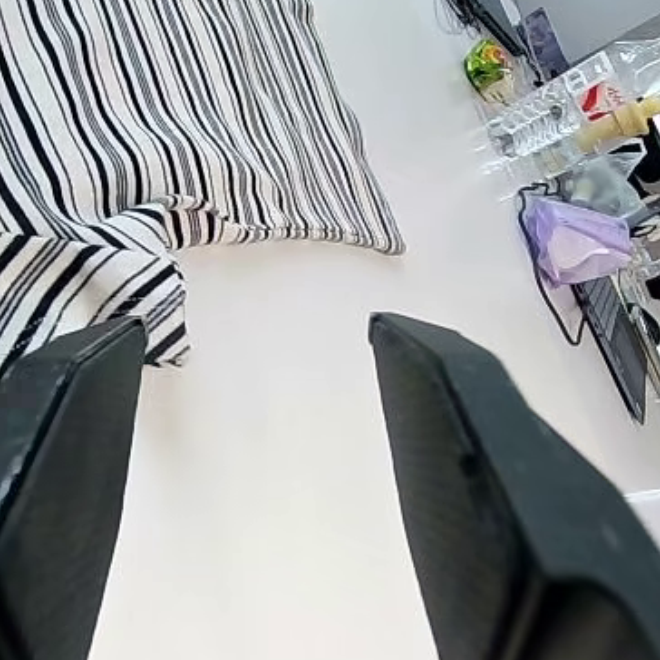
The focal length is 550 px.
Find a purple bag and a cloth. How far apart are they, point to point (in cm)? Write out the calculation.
Purple bag: at (581, 245), depth ≈ 64.6 cm
Cloth: at (8, 67), depth ≈ 18.5 cm
Difference across the image ≈ 45.7 cm
Depth difference = 64.6 - 18.5 = 46.1 cm
Distance = √(difference across the image² + depth difference²) = √(45.7² + 46.1²) = 64.9 cm
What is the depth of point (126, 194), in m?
0.202
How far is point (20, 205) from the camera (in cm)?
16.7
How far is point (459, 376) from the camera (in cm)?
7.1
